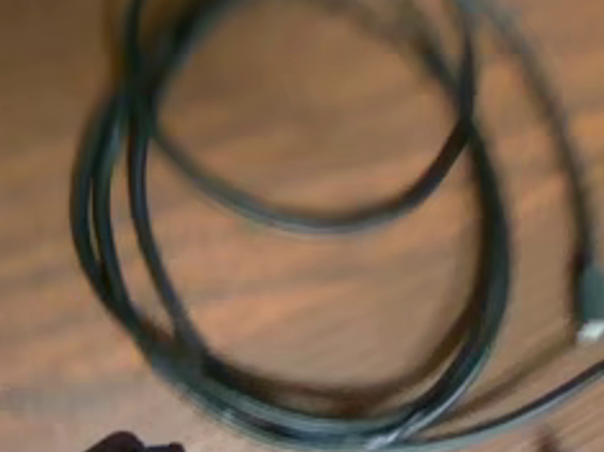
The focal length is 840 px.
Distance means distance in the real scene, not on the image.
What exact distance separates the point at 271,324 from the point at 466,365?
6.5cm

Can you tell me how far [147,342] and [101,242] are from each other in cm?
3.2

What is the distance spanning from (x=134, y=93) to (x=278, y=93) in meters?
0.043

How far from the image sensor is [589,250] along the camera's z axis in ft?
0.939

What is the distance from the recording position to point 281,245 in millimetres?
265

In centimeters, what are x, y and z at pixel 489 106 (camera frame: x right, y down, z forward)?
(6.6, -4.2, 28.5)

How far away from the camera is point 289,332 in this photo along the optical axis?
262 millimetres

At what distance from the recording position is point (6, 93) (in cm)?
25.3

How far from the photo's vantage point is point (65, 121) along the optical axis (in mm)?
256

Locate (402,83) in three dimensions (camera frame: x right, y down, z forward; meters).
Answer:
(0.034, -0.048, 0.279)

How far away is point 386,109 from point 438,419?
103 millimetres

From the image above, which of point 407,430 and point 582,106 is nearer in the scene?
point 407,430

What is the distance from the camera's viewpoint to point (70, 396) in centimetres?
24.8

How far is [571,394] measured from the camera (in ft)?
0.913

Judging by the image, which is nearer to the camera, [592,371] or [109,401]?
[109,401]

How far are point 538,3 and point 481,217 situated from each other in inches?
3.30

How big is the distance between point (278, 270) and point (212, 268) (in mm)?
20

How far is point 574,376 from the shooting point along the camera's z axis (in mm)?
282

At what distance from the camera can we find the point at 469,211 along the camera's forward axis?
27.9cm

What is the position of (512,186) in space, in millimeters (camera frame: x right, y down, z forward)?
(74, -14, 284)

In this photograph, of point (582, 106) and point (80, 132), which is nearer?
point (80, 132)
